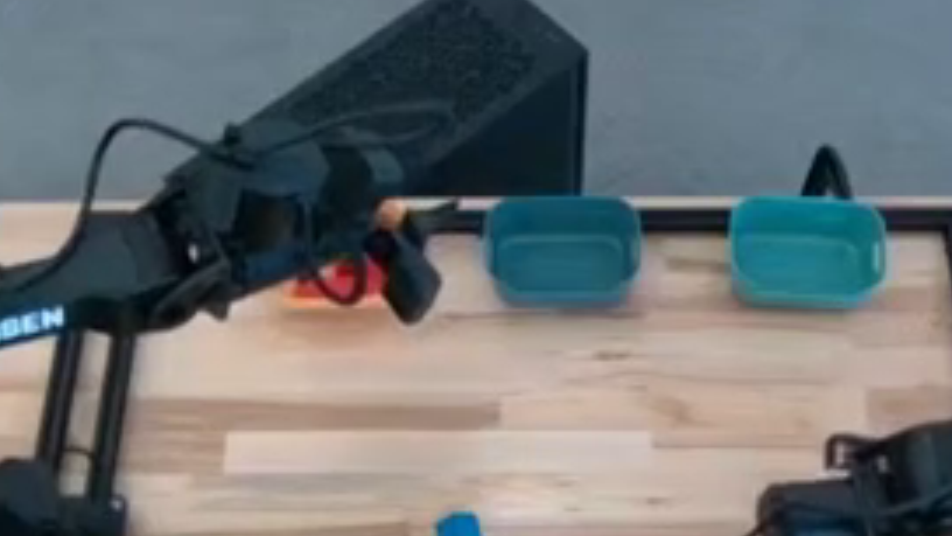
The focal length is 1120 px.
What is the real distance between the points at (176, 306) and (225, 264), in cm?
4.6
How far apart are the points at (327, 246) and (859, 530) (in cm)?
44.2
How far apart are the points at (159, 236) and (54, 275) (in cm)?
7.1
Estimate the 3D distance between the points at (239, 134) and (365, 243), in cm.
14.4
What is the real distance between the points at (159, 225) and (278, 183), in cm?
10.0
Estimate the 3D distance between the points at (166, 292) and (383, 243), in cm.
17.7
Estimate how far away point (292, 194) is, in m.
0.725
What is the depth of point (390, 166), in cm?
78.8
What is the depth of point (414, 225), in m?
0.840
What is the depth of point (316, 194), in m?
0.807
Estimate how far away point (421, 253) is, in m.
0.823
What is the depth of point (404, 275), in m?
0.817
